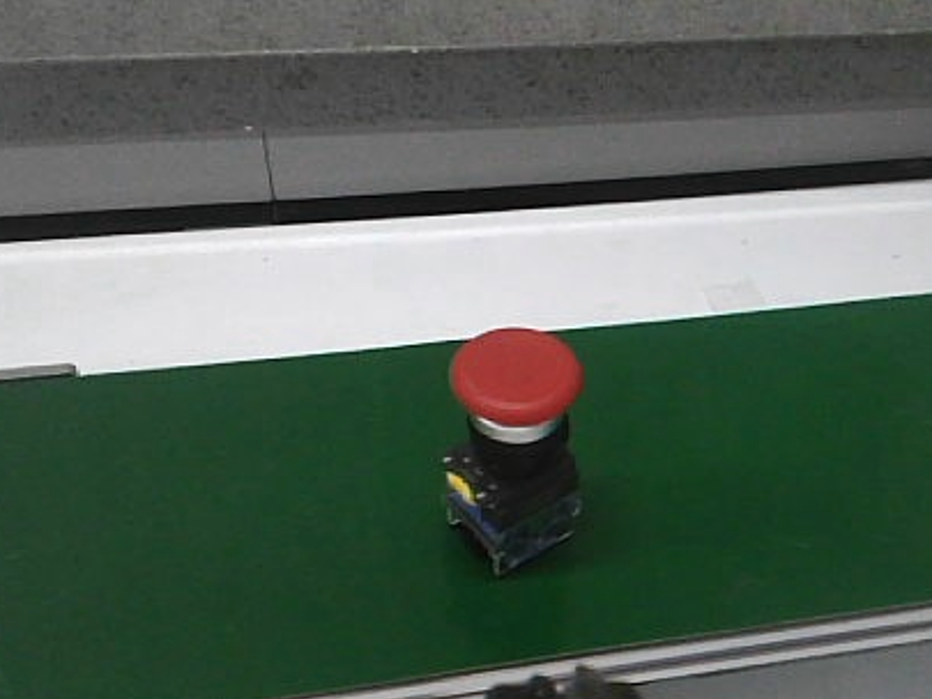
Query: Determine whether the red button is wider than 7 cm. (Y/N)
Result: N
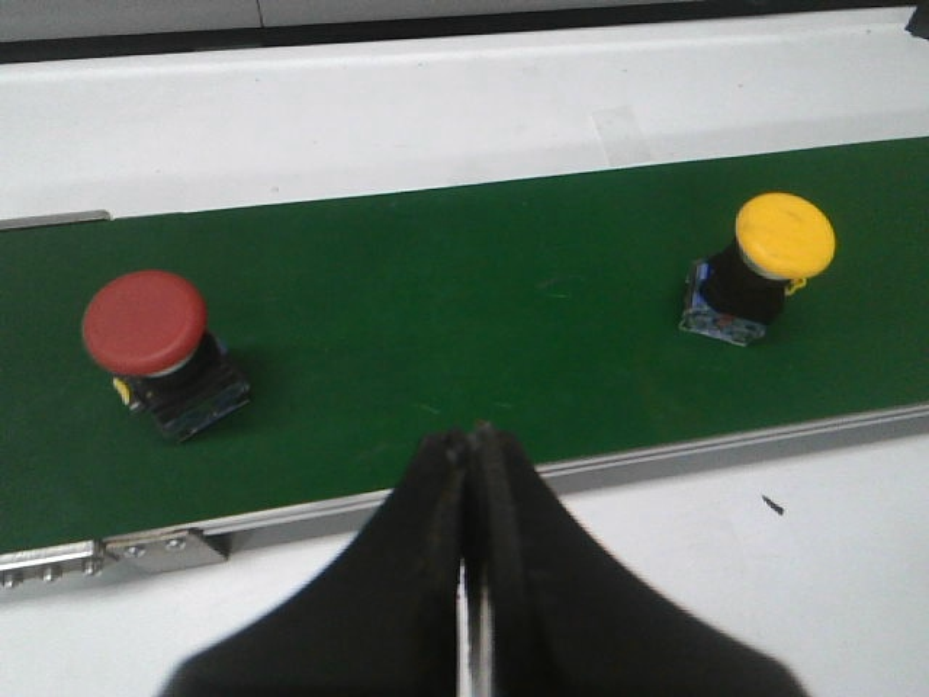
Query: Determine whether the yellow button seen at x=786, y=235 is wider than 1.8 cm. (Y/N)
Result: Y
